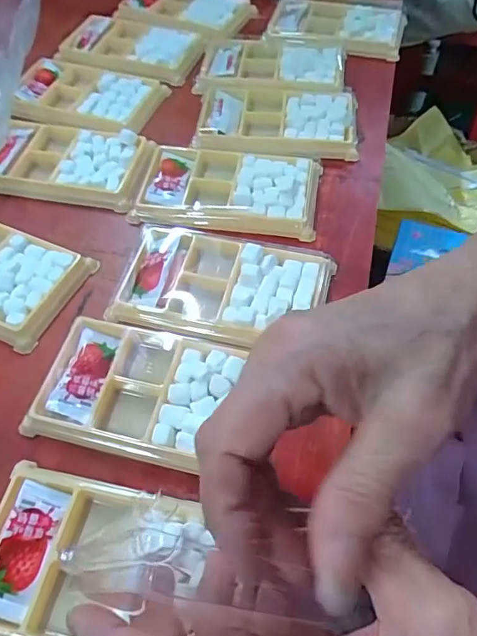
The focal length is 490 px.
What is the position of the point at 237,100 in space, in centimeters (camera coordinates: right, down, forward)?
(-0.1, -19.4, 43.3)

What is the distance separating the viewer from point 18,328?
0.988 ft

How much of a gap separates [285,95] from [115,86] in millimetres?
151

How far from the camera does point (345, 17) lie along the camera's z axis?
1.594ft

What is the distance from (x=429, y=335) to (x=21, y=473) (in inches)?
8.44

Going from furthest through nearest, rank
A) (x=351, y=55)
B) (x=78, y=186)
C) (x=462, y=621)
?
(x=351, y=55), (x=78, y=186), (x=462, y=621)

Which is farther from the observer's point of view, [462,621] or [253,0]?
[253,0]

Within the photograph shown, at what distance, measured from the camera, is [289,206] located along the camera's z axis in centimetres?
35.3

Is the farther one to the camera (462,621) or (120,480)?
(120,480)

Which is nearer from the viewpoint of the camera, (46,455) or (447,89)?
(46,455)

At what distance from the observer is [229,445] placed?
0.469 ft

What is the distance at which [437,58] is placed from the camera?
1.29m

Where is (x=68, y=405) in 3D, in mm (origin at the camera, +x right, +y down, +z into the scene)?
(-96, 50, 275)

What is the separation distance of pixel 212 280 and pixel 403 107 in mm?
1367

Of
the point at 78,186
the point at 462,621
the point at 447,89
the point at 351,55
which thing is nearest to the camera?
the point at 462,621

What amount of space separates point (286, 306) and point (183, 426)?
9.8cm

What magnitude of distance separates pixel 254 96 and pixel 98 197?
0.561ft

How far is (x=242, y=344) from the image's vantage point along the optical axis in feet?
0.97

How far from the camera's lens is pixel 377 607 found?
0.14 meters

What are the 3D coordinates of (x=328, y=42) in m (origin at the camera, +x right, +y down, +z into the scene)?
(0.088, -0.268, 0.473)

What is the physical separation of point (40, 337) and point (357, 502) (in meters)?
0.23

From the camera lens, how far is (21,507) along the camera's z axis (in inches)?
9.45

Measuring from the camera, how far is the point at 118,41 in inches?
19.26
